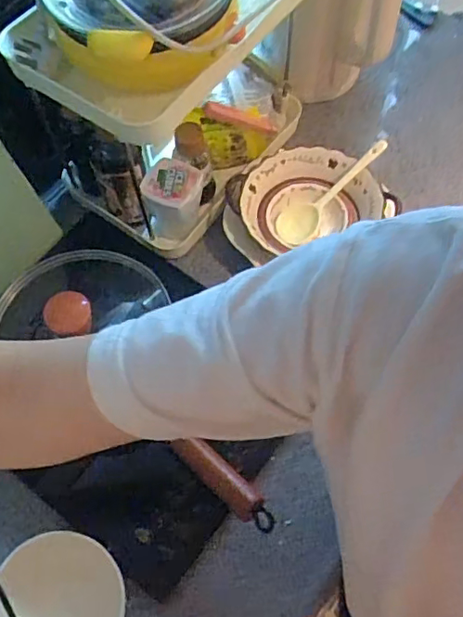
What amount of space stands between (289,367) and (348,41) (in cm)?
60.7

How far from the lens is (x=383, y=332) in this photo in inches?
9.12

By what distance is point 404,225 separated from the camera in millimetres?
244

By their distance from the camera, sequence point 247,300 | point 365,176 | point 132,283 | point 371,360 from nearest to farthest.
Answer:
point 371,360
point 247,300
point 132,283
point 365,176

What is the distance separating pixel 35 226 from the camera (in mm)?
668

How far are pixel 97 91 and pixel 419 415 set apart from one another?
43.8 centimetres

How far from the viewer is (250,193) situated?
65.1 centimetres

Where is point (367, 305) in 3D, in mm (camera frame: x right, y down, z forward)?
(58, -1, 234)

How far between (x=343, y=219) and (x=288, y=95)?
0.215m

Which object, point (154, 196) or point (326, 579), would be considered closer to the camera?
point (326, 579)

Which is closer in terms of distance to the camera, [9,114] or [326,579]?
[326,579]

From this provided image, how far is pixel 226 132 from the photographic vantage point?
26.50 inches

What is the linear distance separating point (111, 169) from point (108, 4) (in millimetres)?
171

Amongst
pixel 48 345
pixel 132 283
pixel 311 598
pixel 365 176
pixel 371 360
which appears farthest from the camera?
pixel 365 176

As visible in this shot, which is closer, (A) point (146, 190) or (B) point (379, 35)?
(A) point (146, 190)

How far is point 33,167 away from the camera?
0.681 metres

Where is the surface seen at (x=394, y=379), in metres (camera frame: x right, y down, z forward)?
(0.070, 0.031, 0.235)

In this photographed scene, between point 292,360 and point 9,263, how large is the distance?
515 millimetres

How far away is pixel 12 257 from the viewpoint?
0.664 metres

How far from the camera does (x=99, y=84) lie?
52.3cm

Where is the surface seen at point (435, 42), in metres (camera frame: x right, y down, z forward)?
(0.300, -0.391, 0.829)

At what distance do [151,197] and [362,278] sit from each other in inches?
16.75

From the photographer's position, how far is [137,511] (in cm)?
53.6
